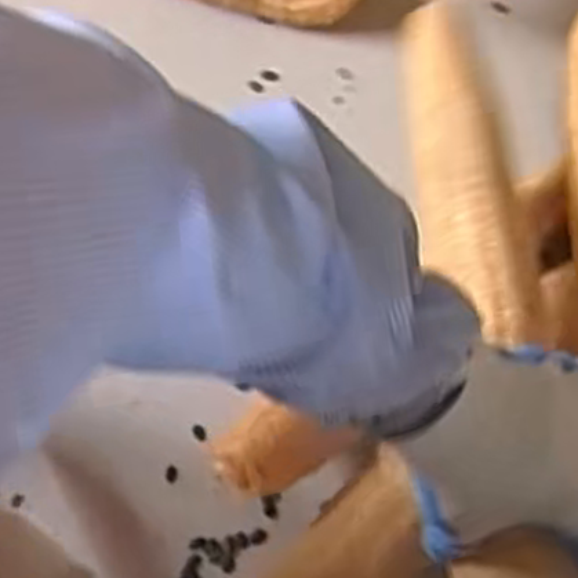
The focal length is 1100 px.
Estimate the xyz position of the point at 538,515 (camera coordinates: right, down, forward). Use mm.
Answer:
(114, 104, 498)

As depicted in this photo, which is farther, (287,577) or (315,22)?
(315,22)

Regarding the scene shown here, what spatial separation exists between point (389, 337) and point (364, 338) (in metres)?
0.01

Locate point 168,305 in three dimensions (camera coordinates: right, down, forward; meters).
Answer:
(-0.040, 0.005, 0.369)

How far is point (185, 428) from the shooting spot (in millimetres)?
766

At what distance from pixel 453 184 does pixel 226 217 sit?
12.63 inches

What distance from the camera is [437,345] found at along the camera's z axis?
43.2 centimetres

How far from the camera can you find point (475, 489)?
1.569ft

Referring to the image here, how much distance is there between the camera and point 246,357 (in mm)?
399

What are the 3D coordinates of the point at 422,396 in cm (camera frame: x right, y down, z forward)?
(5.3, 4.2, 42.9)

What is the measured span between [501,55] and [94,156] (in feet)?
2.04

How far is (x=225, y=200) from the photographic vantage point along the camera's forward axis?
0.36m

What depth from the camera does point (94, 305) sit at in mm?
324

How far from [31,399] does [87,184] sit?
6.3 centimetres

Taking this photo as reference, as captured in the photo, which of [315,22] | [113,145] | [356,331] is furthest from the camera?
[315,22]

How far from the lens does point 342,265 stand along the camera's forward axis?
398 millimetres

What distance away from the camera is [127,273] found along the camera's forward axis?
335mm

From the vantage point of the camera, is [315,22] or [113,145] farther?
[315,22]

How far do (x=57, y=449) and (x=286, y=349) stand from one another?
1.324 feet

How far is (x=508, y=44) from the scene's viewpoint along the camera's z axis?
2.781ft

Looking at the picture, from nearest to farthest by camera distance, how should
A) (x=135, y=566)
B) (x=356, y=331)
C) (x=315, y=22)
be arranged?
(x=356, y=331) → (x=135, y=566) → (x=315, y=22)

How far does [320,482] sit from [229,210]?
42.5cm
